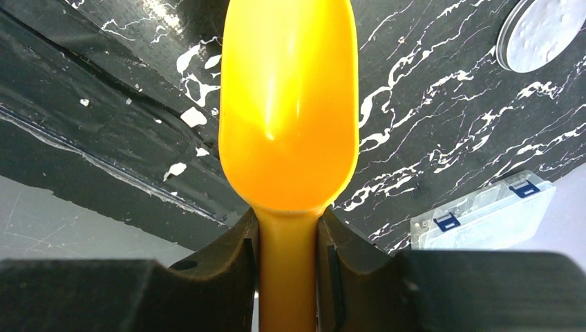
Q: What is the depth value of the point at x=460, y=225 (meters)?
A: 0.41
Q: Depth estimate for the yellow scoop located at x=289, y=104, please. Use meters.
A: 0.14
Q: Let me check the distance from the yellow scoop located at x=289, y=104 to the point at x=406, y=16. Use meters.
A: 0.17
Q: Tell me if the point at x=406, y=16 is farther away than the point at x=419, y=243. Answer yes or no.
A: no
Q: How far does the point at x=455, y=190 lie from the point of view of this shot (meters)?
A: 0.43
